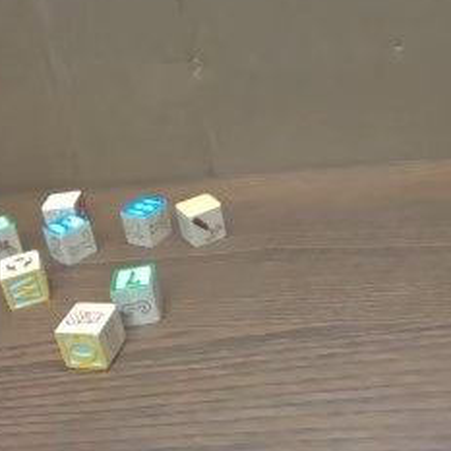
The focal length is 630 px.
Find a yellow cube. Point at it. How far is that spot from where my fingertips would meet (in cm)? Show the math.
Where the fingertips would meet: pixel (258, 423), depth ≈ 9.5 cm
Yellow cube: pixel (22, 273), depth ≈ 47.0 cm
Forward = object depth - fingertip depth = 47.0 - 9.5 = 37.5 cm
Right of the fingertips ≈ -17.8 cm
Down from the fingertips ≈ 2.6 cm
Straight-line distance = sqrt(forward^2 + right^2 + down^2) = sqrt(37.5^2 + (-17.8)^2 + 2.6^2) = 41.6 cm
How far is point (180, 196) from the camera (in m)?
0.63
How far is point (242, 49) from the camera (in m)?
0.60
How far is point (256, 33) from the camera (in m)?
0.59
